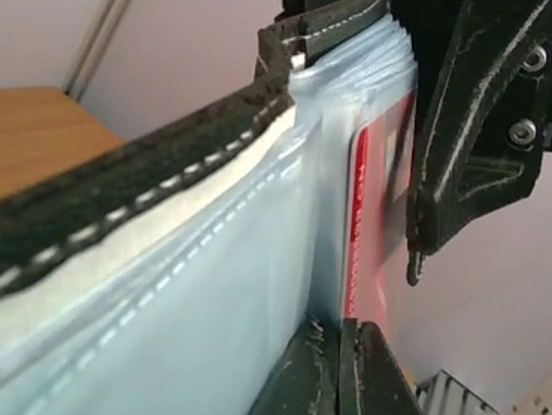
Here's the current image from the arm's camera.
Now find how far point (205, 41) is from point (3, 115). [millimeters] 293mm
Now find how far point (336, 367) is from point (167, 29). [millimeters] 883mm
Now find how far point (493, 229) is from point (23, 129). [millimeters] 645mm
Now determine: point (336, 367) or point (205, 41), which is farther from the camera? Point (205, 41)
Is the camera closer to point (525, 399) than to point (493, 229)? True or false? True
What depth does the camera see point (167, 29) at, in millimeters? 893mm
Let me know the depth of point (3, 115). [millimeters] 802mm
